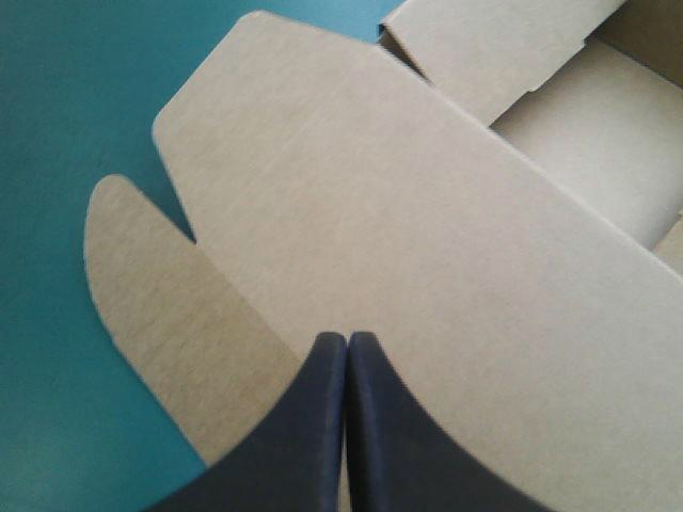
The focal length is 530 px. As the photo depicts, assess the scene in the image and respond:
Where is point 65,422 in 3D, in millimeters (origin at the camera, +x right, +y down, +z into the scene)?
(-188, 131, 364)

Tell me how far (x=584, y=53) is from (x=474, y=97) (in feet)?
0.52

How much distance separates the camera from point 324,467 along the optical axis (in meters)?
0.07

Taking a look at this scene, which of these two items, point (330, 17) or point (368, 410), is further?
point (330, 17)

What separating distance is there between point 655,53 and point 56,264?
0.50 metres

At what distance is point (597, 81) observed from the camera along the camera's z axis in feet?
1.42

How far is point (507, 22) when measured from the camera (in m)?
0.36

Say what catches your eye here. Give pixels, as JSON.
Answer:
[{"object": "lid panel", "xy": [427, 213]}]

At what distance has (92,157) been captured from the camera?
1.470ft

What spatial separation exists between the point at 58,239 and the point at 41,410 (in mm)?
129

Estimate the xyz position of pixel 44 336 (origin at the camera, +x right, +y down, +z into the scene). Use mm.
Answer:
(-217, 77, 390)

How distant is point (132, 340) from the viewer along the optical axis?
36.8 centimetres

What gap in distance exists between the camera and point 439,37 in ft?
1.15

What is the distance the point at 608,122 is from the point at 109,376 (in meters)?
0.42

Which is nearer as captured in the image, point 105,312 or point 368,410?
point 368,410

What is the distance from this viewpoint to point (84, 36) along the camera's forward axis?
50.1cm

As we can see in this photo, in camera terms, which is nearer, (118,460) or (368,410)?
(368,410)

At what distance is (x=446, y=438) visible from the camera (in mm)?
76
